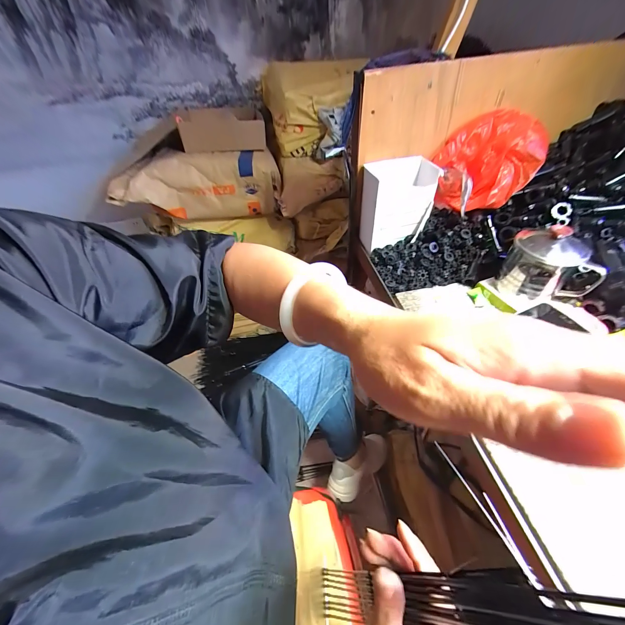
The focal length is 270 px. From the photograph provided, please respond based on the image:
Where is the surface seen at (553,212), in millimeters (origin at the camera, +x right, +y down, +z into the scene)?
(385, -160, 427)

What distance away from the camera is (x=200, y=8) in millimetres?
920

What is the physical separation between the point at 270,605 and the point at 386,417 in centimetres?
76.5

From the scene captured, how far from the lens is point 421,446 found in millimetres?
832

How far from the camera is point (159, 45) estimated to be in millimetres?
1015

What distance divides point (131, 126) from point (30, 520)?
151.9 cm

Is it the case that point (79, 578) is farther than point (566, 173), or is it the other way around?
point (566, 173)

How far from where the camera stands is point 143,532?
0.17 m

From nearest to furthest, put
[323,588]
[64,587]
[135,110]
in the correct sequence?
[64,587] < [323,588] < [135,110]

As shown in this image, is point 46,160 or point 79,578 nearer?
point 79,578

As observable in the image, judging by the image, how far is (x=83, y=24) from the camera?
964mm

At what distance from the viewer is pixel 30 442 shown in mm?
138

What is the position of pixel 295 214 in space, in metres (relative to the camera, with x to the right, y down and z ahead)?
(-0.060, -0.347, 0.951)

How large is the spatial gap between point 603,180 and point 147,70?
1498mm

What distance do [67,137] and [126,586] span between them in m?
1.65

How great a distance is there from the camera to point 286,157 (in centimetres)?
94.2

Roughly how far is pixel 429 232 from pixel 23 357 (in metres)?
0.56

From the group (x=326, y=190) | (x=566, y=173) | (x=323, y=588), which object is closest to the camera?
(x=323, y=588)

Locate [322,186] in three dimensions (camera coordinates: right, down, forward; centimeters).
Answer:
(3.5, -43.1, 91.5)

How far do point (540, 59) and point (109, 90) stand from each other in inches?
56.70

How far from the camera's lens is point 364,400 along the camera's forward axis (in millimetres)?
969

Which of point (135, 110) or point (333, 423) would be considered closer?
point (333, 423)

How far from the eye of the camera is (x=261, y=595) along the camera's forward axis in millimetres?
257
